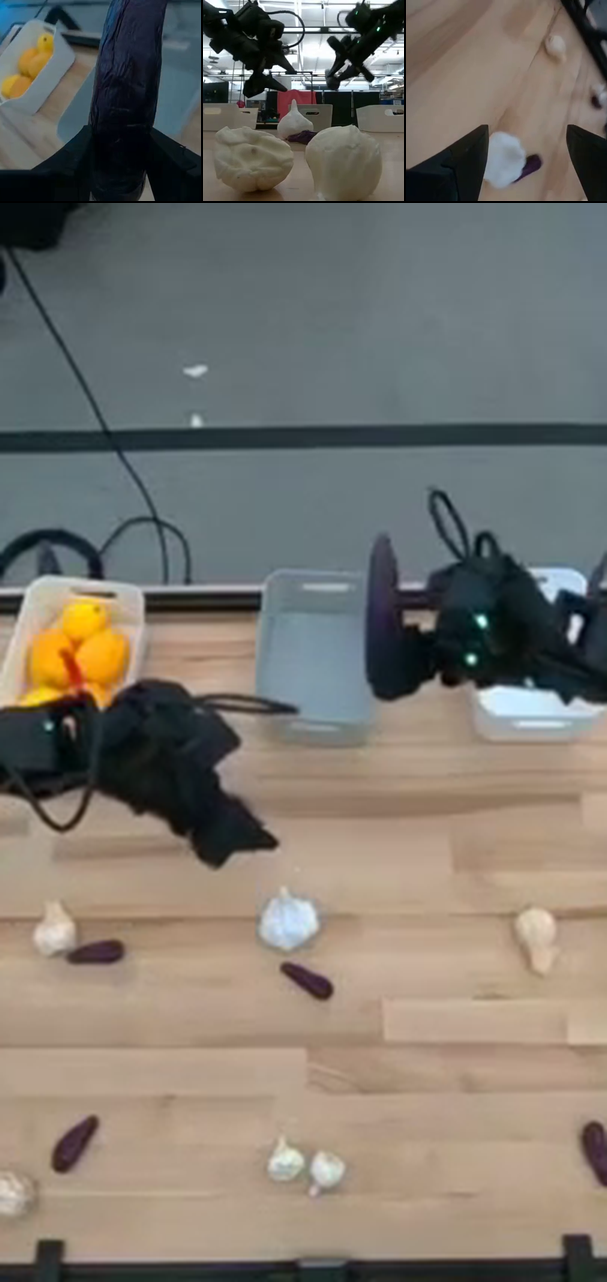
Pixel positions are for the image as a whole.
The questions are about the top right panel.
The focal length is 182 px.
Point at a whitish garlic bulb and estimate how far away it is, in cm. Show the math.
Pixel: (556, 47)
Edges: (555, 35), (555, 57)
Span in pixels = 57 - 35 = 22 px
Actual span ~ 4.2 cm
Distance = focal length * actual span / span in pixels = 182 * 4.2 / 22 = 34.7 cm
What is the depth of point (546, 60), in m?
0.368
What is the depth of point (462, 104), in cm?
21.6
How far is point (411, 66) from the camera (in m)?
0.184
